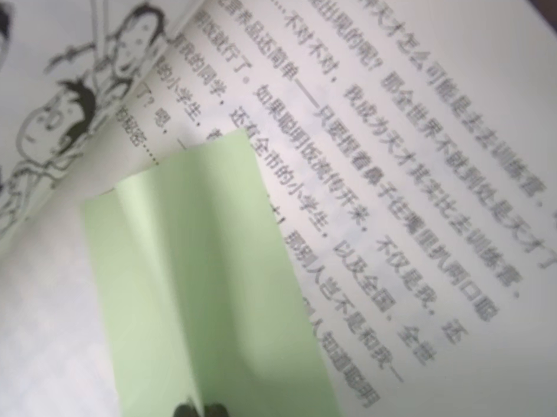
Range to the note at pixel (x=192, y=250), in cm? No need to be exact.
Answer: 9 centimetres
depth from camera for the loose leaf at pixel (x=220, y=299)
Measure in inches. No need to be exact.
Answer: 4 inches
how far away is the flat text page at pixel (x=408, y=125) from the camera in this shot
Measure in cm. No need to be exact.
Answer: 10 centimetres
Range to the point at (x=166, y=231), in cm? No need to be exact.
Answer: 9 centimetres
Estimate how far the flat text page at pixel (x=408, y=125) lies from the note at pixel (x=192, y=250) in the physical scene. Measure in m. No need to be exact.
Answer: 0.06 metres
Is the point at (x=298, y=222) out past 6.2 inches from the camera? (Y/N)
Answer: N
